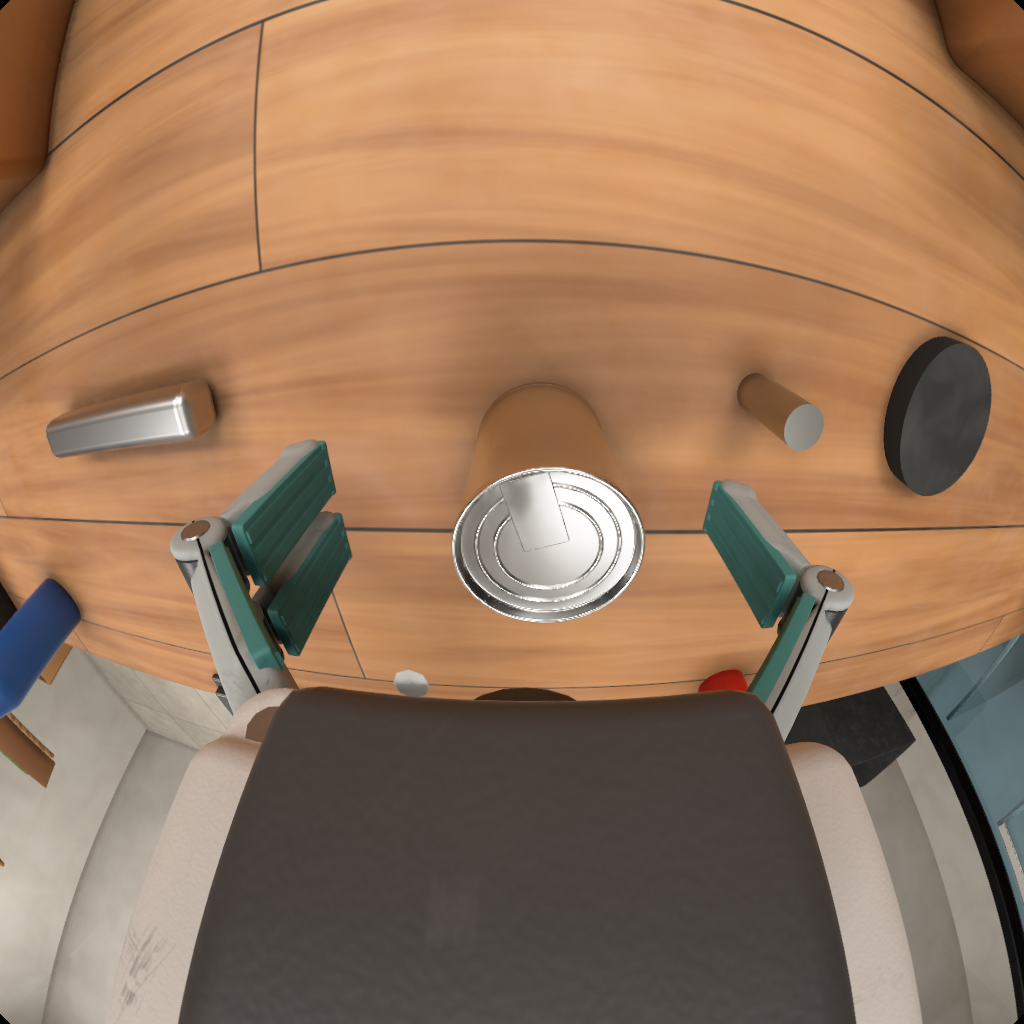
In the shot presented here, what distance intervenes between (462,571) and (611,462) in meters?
0.058

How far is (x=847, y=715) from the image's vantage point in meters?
1.221

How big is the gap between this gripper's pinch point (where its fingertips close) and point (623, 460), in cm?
8.7

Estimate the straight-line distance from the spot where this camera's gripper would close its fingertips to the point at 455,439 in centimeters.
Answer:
7.8

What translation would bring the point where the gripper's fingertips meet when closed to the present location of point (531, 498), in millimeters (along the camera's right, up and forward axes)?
(2, 1, -15)

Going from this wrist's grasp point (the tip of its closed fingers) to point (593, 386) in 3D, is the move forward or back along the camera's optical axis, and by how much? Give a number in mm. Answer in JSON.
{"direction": "forward", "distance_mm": 49}

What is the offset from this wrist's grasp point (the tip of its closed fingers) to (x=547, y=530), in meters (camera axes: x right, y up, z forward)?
(0.006, -0.008, -0.010)

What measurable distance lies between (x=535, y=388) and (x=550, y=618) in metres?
0.094

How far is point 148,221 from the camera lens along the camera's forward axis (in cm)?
12.9

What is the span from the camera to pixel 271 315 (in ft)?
0.539

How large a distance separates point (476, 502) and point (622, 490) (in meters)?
0.041

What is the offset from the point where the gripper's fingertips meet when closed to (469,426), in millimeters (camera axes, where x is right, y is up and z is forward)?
(-23, 36, 61)

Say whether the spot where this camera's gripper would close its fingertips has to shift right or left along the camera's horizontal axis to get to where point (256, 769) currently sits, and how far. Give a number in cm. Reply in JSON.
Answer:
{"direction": "left", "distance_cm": 1.7}

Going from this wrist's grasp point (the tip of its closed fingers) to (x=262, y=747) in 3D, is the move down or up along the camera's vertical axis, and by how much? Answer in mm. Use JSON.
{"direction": "down", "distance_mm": 16}

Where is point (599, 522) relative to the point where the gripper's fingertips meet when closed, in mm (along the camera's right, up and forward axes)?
(22, -6, -9)

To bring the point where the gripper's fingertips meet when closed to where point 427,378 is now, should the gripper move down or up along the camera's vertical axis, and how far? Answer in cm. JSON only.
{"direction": "up", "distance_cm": 5.6}

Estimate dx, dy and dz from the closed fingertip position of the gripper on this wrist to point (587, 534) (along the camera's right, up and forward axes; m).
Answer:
(0.019, -0.010, -0.007)

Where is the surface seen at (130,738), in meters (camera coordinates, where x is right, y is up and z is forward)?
(-2.979, -1.769, 2.098)

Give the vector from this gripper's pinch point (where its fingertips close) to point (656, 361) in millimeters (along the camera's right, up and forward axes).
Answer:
(60, 63, 42)

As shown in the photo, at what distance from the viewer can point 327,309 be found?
16.4cm
